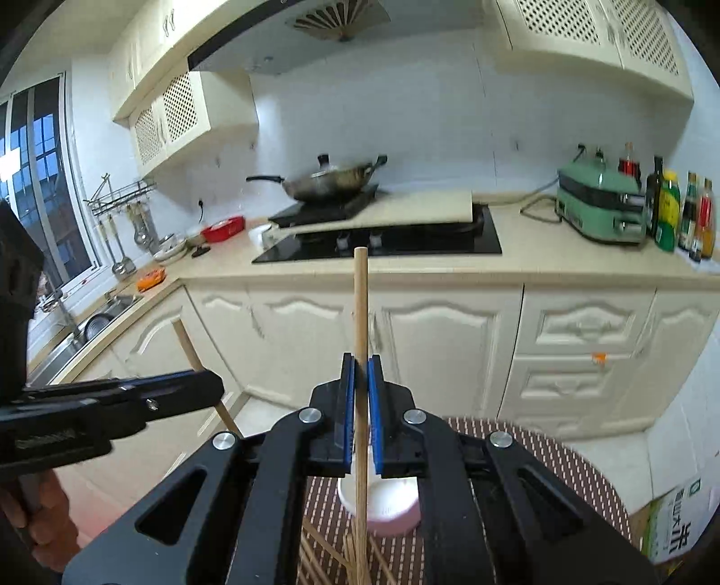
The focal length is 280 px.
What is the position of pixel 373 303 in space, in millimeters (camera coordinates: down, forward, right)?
(25, 691, 37)

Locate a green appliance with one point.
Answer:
(599, 203)

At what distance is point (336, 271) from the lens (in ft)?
2.20

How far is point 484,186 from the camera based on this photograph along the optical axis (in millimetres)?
927

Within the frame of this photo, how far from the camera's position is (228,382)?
1206 millimetres

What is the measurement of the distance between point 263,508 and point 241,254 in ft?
3.44

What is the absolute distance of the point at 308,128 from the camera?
1.03 meters

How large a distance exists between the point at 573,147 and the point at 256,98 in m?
1.37

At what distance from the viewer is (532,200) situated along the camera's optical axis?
0.84 metres

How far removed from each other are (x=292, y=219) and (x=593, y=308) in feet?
2.81

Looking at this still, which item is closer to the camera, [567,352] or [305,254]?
[567,352]

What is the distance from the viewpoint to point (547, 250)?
548 millimetres

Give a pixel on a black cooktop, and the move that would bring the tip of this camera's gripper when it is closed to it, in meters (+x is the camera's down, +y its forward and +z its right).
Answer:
(383, 243), offset (-0.170, 0.616, 0.064)

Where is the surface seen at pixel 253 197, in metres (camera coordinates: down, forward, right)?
(-0.499, 1.316, -0.553)

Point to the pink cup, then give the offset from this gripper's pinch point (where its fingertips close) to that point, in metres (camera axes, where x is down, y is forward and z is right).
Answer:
[387,509], offset (0.151, 0.056, 0.024)

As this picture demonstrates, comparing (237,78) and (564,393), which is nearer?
(564,393)

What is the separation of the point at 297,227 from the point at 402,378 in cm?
55.8

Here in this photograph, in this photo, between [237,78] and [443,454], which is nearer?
[443,454]

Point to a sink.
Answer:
(90, 320)

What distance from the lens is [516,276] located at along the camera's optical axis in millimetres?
511

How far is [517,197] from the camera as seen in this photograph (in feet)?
2.85

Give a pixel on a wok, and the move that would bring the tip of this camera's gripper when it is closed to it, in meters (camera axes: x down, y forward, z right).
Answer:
(329, 180), offset (-0.365, 0.634, -0.089)
